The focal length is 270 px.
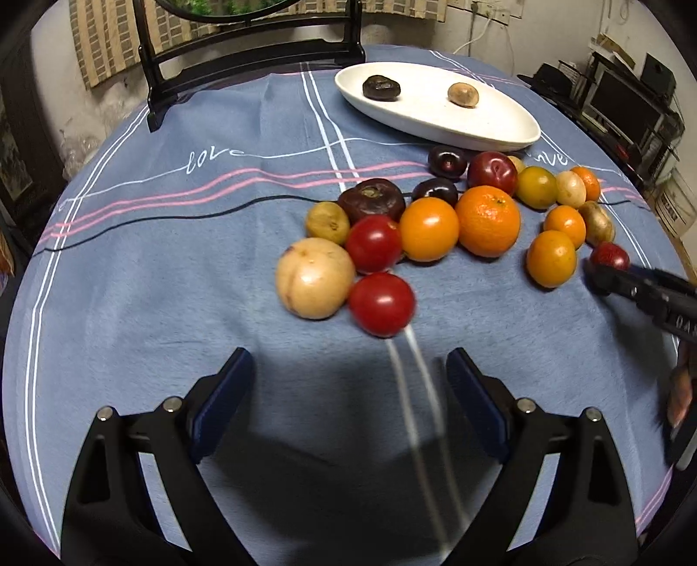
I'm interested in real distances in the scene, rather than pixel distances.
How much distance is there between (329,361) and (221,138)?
0.794ft

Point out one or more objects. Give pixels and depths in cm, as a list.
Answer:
- pale round fruit [314,277]: 12.0 cm
- red tomato [381,303]: 11.7 cm

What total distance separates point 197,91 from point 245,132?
262mm

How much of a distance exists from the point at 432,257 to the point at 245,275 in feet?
0.354

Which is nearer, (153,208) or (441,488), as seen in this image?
(441,488)

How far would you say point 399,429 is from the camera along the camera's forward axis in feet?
0.349

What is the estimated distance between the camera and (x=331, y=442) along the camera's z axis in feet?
0.337

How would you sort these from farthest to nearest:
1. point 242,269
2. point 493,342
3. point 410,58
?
point 410,58 > point 242,269 > point 493,342

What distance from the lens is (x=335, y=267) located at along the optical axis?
0.407 ft

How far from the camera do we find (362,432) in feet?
0.347

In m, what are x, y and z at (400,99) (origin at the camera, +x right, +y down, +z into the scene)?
(0.065, -0.221, 0.277)

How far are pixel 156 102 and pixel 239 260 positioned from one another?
37.0cm

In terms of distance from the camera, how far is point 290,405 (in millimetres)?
111

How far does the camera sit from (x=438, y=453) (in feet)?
0.326

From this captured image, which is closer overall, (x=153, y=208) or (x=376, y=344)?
(x=376, y=344)

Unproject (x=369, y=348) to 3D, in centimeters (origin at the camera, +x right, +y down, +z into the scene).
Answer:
(1.0, 3.5, 12.7)

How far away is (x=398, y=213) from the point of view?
6.22 inches

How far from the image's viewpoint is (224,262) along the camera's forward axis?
152 millimetres
